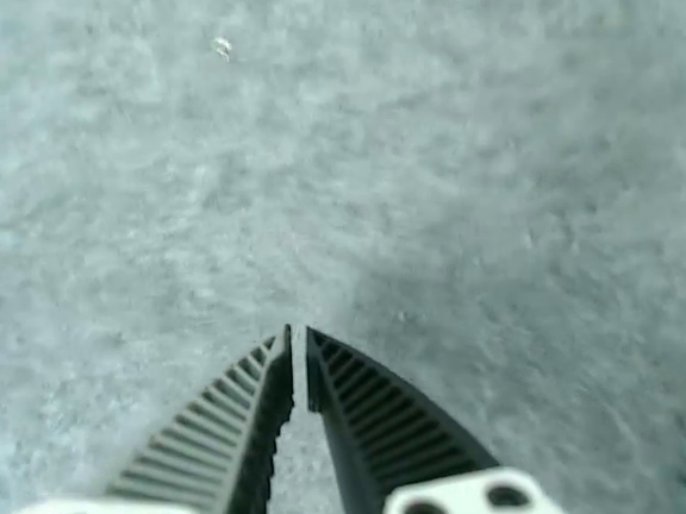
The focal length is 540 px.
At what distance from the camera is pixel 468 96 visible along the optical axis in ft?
0.56

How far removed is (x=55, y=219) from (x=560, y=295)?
0.540 feet

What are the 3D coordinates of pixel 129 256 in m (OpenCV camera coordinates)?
(-0.070, 0.000, 0.178)

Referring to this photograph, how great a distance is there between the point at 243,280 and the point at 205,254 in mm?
15

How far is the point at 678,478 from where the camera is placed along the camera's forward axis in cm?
15.2

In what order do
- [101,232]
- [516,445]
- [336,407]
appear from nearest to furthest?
1. [336,407]
2. [516,445]
3. [101,232]

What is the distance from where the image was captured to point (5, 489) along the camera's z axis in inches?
6.76

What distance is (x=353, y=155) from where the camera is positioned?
0.570 feet

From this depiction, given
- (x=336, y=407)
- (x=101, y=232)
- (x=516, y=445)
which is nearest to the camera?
(x=336, y=407)

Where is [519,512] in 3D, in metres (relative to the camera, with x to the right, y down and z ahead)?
(0.023, 0.033, 0.071)

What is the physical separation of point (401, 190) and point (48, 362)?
0.416ft

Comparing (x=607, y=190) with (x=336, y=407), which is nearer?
(x=336, y=407)

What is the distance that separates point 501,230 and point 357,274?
0.05 meters

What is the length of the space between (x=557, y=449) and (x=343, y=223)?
92 mm

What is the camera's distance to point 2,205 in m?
0.18

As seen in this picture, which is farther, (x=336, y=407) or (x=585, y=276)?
(x=585, y=276)

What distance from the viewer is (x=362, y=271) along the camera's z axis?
0.17 m

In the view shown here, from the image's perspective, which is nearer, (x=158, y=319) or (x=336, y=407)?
(x=336, y=407)

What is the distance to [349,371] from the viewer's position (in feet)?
0.36

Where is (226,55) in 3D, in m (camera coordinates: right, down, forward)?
(-0.040, -0.069, 0.183)

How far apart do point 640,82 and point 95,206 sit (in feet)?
0.59

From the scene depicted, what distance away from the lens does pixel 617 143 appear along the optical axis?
0.17 metres

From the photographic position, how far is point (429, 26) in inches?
6.93
